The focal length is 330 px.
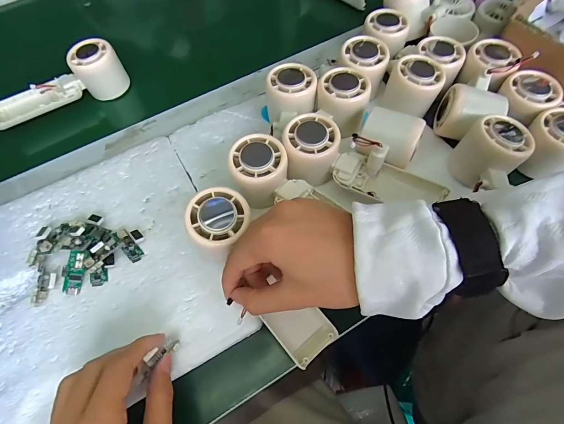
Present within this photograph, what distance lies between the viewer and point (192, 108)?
16.76 inches

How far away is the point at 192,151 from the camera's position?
0.380 metres

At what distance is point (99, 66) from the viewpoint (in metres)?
0.409

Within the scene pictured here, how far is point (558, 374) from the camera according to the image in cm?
22.2

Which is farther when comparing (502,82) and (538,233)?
(502,82)

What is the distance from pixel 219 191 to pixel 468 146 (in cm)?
24.1

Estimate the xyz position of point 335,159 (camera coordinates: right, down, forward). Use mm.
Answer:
(53, -52, 328)

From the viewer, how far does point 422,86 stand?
34.5 cm

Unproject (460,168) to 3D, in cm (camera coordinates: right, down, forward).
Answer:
(18.0, -4.4, 33.5)

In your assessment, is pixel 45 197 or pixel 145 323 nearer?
pixel 145 323

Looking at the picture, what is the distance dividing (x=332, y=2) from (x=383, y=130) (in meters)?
0.355

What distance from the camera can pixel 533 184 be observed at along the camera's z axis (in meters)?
0.197

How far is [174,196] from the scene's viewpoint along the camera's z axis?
352mm

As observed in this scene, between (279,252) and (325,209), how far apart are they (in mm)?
48

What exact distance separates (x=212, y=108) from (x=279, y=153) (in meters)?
0.169

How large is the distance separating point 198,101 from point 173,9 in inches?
17.69

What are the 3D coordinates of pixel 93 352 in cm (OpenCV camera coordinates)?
(-15.9, 11.8, 28.0)

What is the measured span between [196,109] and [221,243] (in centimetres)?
22.8

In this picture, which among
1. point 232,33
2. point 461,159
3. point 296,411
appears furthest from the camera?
point 232,33

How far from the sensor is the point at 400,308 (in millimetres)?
220

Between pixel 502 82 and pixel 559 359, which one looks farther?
pixel 502 82

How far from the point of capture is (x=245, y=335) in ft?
0.952

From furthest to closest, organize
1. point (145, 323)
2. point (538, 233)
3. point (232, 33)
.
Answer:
point (232, 33) > point (145, 323) > point (538, 233)
